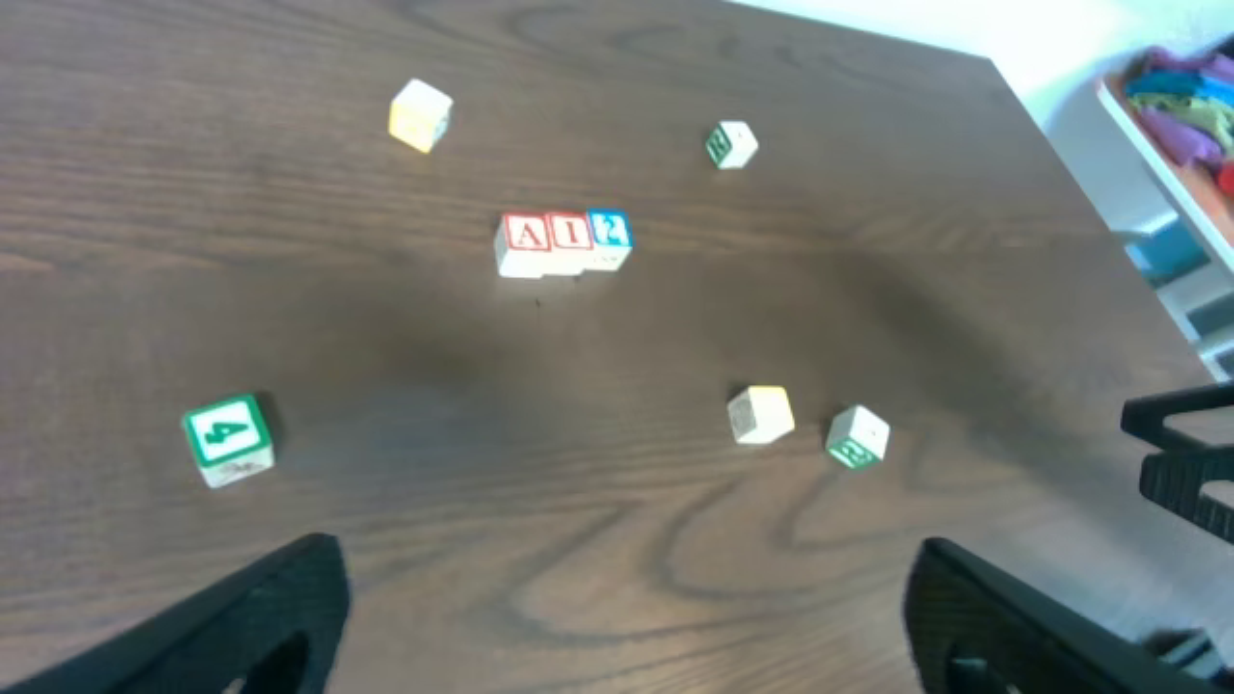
> Suppose a hand passes sideways just in front of the lens, blocking the plain cream cube located at (760, 413) earlier than the butterfly cube located at (224, 427). From which side, right or left, did it enter?
right
> If a push sent the plain cream cube located at (760, 413) sliding toward the butterfly cube located at (224, 427), which direction would it head from the camera's viewpoint, right or left?
left
